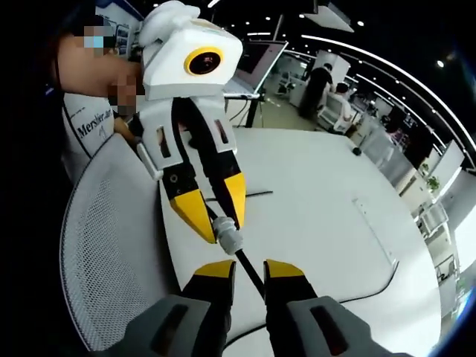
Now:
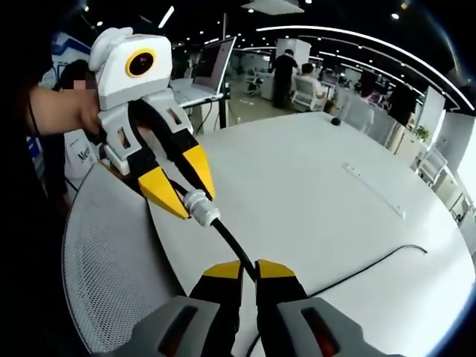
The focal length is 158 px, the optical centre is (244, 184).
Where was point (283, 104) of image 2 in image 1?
[308, 115]
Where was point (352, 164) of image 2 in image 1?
[361, 200]
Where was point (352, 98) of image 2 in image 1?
[378, 131]
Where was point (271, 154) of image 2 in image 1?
[290, 169]
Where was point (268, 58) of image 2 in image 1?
[305, 65]
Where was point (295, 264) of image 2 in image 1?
hidden
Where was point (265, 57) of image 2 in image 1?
[302, 64]
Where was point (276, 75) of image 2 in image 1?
[309, 85]
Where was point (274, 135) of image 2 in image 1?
[297, 150]
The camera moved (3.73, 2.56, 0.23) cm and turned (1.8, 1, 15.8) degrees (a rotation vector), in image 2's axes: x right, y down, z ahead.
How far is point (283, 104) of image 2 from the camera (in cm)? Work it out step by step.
In image 1: (308, 115)
Lens distortion: too large to triangulate
Estimated depth: about 311.9 cm
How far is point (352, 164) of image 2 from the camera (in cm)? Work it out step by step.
In image 1: (361, 200)
Lens distortion: too large to triangulate
Estimated depth: about 49.0 cm
